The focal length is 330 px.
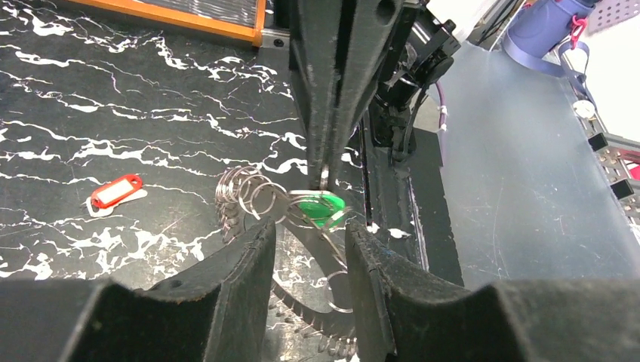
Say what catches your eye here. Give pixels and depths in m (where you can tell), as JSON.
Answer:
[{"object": "green key", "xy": [320, 207], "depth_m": 0.158}, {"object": "red key", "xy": [115, 191], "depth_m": 0.325}, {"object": "toothed keyring", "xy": [308, 314]}]

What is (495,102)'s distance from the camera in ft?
2.025

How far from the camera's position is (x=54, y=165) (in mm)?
323

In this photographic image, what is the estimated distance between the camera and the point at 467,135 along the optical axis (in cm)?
54.2

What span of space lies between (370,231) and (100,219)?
0.955ft

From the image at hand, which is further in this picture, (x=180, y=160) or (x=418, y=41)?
(x=418, y=41)

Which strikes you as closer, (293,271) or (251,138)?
(293,271)

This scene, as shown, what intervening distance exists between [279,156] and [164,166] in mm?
132

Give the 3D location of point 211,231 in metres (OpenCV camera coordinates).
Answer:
(-0.107, 0.049, 0.340)

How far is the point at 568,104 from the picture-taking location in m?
0.703

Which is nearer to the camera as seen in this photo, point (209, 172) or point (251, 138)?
point (209, 172)

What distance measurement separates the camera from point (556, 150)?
0.606 meters

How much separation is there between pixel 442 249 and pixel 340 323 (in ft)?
0.569

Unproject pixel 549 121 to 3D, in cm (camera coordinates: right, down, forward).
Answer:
(46.9, -12.4, 64.3)

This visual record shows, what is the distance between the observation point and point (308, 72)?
136 millimetres

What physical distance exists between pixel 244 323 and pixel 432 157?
45.6 centimetres

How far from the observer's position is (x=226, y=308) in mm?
67

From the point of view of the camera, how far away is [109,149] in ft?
1.141
